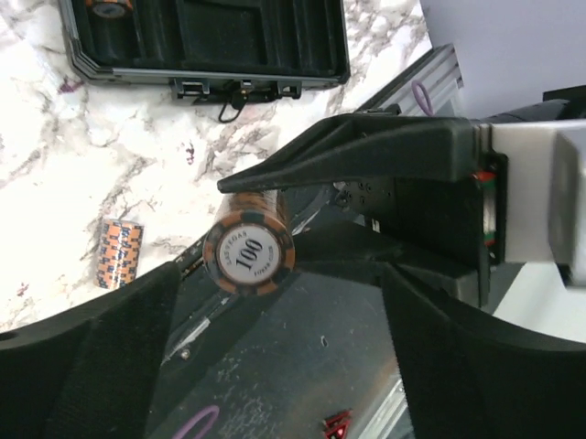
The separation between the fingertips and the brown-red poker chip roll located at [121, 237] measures 26.6 cm.
